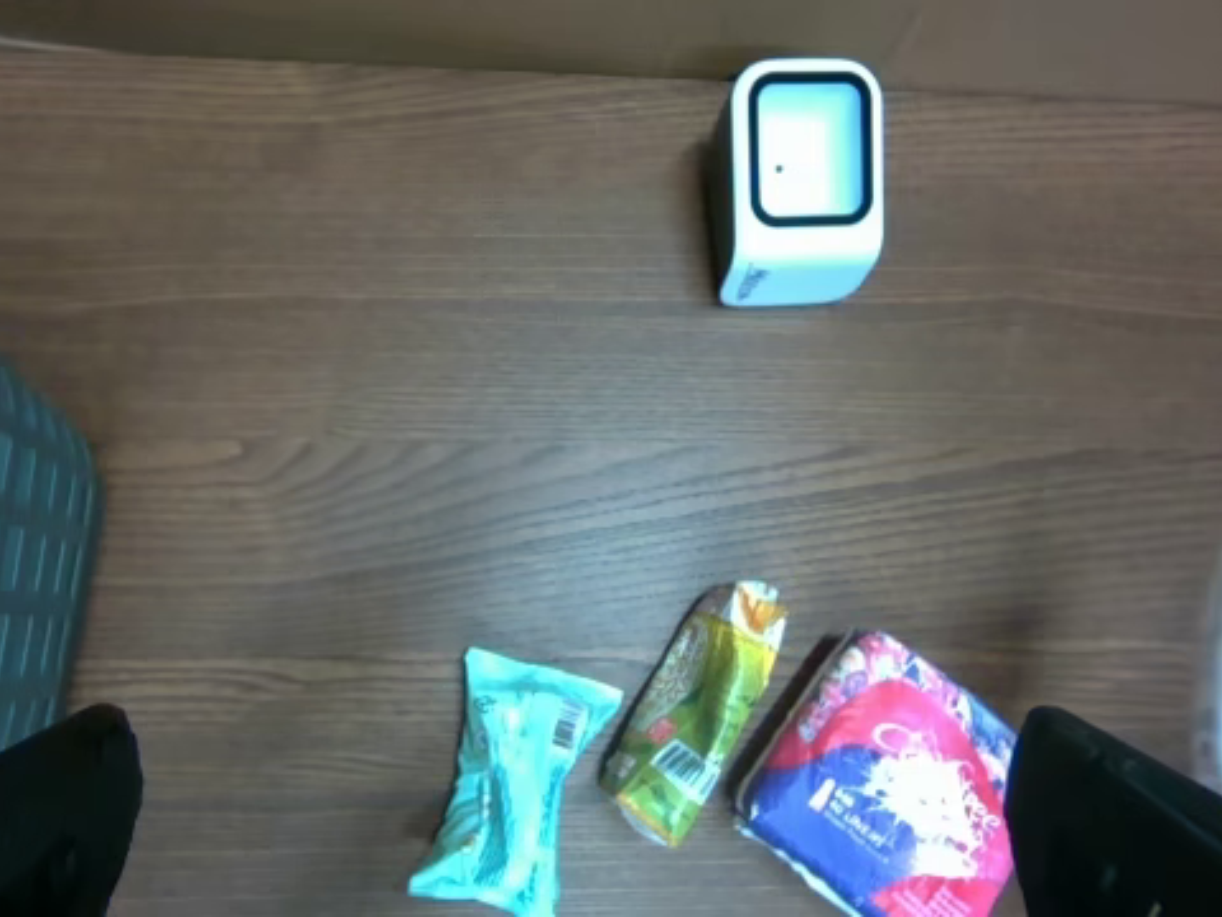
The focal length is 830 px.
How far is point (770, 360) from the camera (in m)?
0.52
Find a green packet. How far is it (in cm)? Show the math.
Location: (703, 689)
Edge pixels: (634, 826), (759, 582)
Span in pixels = √((759 − 634)² + (826 − 582)²) = 274 px
Physical span ≈ 13.7 cm
Depth = focal length × physical span ÷ span in pixels = 830 × 13.7 ÷ 274 = 41.5 cm
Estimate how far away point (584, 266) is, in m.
0.52
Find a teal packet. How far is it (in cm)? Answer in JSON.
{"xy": [540, 711], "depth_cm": 43.1}
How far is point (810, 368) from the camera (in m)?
0.52
